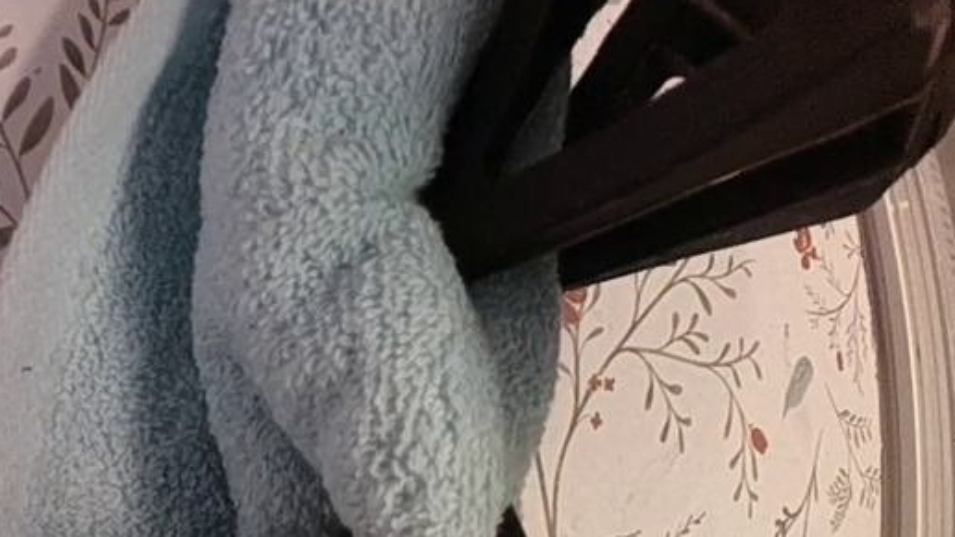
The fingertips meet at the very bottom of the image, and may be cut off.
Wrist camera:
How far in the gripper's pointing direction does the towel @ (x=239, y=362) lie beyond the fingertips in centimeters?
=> 0.9 cm.
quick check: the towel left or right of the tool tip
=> Left.
